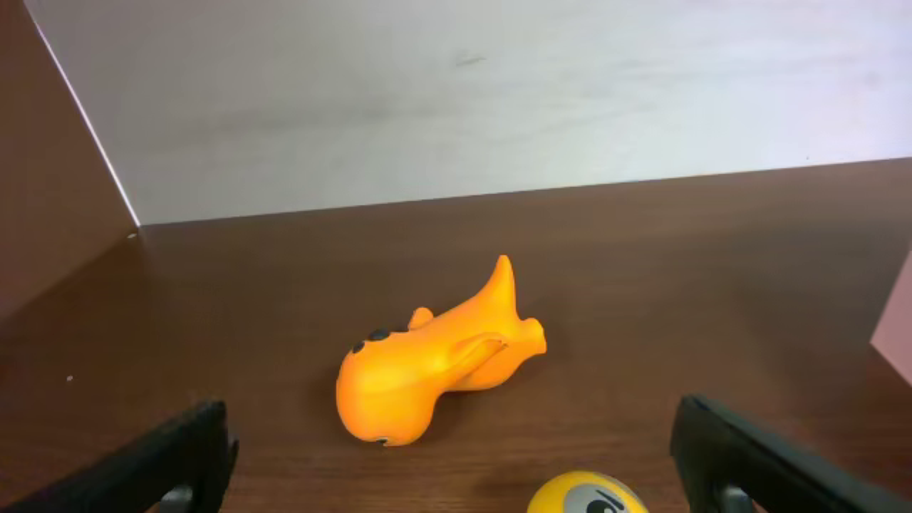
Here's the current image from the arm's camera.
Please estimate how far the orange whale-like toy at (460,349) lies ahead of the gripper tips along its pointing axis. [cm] Roughly 15.8 centimeters ahead of the tips.
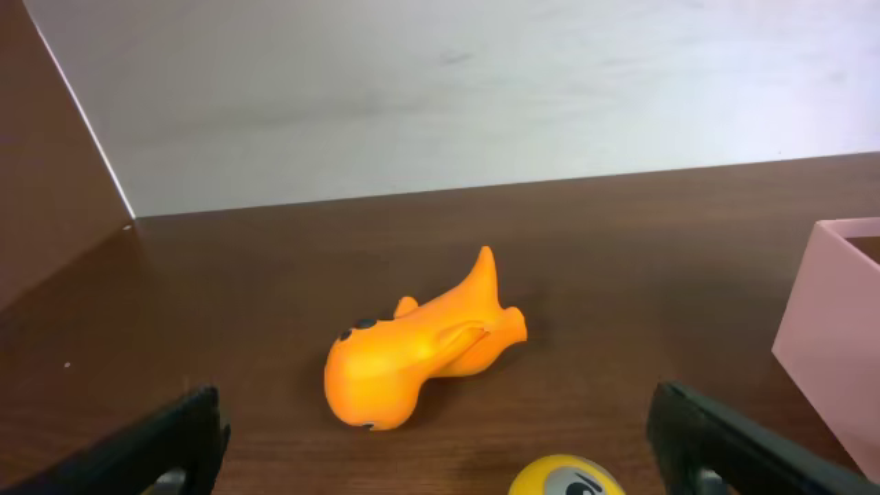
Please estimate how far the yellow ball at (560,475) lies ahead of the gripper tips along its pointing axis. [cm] Roughly 6.0 centimeters ahead of the tips.
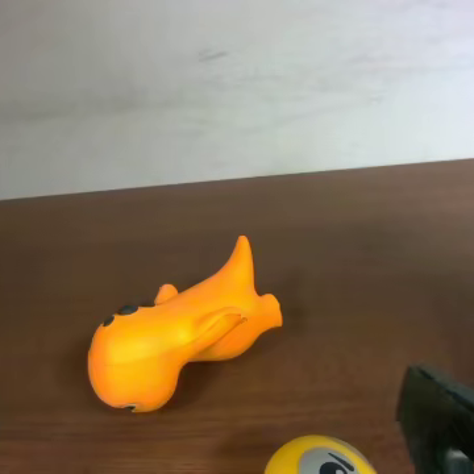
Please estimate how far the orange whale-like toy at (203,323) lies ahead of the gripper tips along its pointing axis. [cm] Roughly 15.8 centimeters ahead of the tips.
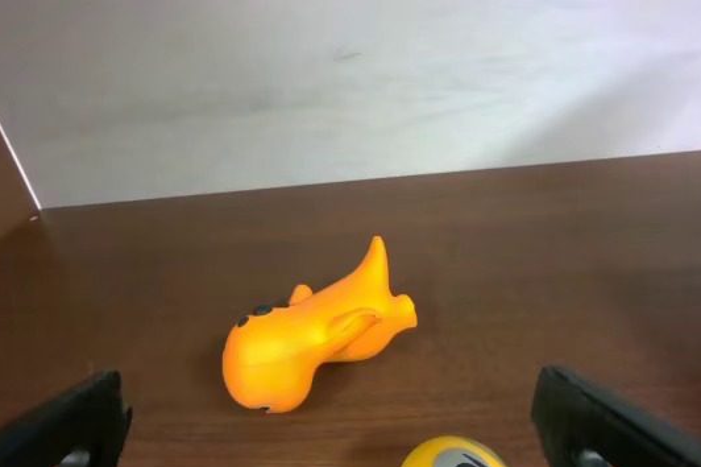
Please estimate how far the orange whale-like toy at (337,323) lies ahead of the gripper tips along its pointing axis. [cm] Roughly 15.8 centimeters ahead of the tips.
